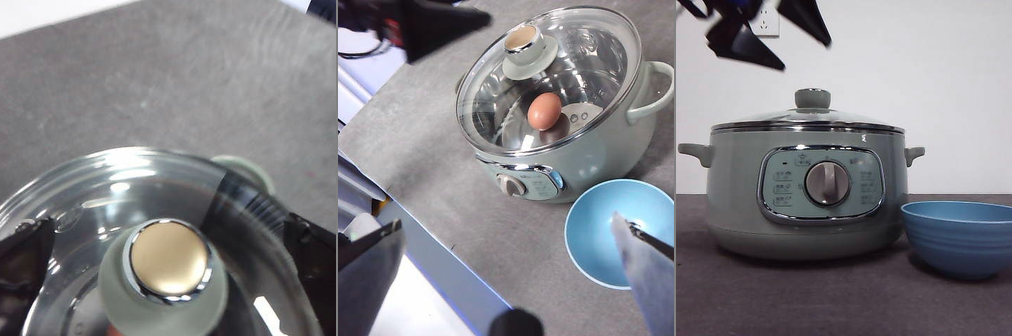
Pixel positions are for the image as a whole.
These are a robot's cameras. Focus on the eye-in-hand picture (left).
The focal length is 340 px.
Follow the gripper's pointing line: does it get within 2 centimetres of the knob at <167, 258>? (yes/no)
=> no
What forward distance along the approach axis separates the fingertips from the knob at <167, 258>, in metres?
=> 0.03 metres
